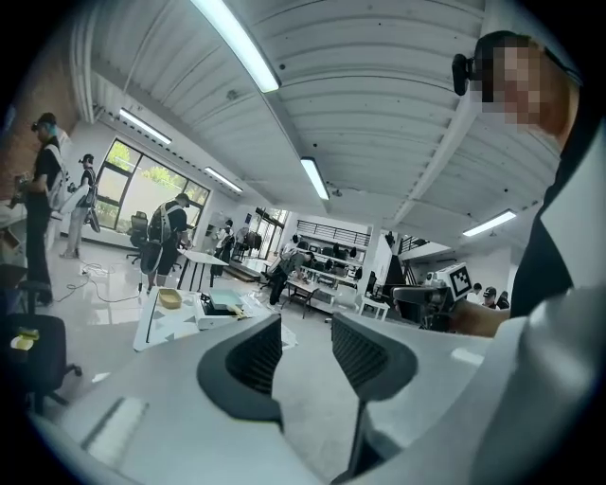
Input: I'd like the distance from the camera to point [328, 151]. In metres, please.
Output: Its depth is about 1.942 metres.
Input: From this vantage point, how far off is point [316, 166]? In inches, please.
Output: Estimated at 73.9 inches.
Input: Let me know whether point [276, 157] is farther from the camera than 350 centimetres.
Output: Nope
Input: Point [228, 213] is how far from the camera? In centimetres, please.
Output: Depth: 473.1 centimetres.
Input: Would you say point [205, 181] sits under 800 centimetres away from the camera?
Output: Yep
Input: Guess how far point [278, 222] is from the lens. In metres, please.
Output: It's 5.061 metres away.
